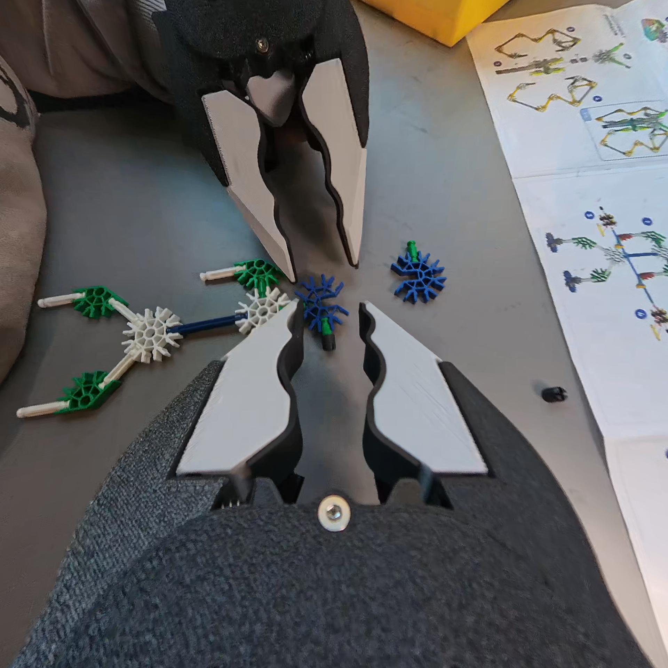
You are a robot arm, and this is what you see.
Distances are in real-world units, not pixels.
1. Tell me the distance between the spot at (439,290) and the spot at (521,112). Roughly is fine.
18 centimetres
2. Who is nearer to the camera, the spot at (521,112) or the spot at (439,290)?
the spot at (439,290)
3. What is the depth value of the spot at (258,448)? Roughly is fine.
7 centimetres
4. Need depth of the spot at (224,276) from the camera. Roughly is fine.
20 centimetres
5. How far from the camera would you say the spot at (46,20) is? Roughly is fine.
21 centimetres
